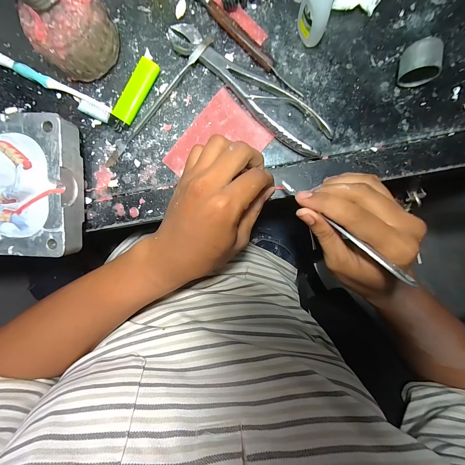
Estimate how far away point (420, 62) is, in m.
0.192
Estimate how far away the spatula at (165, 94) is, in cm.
23.3
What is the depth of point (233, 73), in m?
0.220
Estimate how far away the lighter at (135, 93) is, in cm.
23.4
